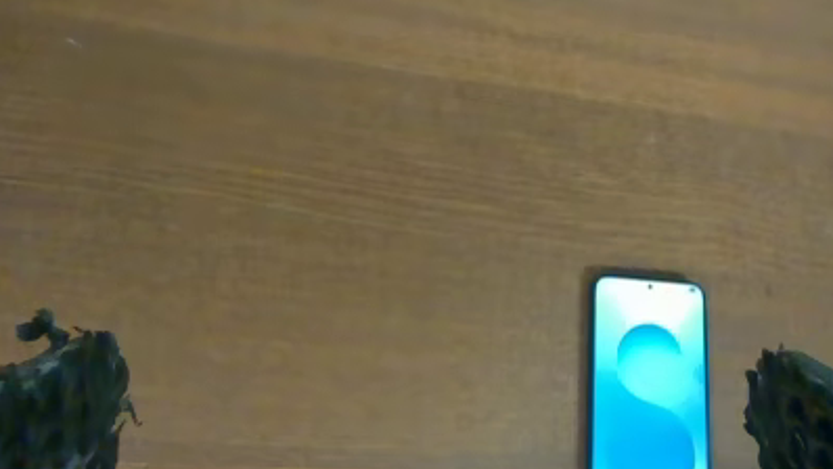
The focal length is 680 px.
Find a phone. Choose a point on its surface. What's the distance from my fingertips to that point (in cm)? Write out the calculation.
Where the fingertips would meet: at (444, 383), depth ≈ 9.5 cm
Phone: at (647, 436), depth ≈ 40.8 cm
Ahead = object depth - fingertip depth = 40.8 - 9.5 = 31.3 cm
Right of the fingertips ≈ 12.0 cm
Down from the fingertips ≈ 14.4 cm
Straight-line distance = √(ahead² + right² + down²) = √(31.3² + 12.0² + 14.4²) = 36.5 cm
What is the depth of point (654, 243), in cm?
45.2
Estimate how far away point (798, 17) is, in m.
0.528
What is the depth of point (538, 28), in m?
0.483
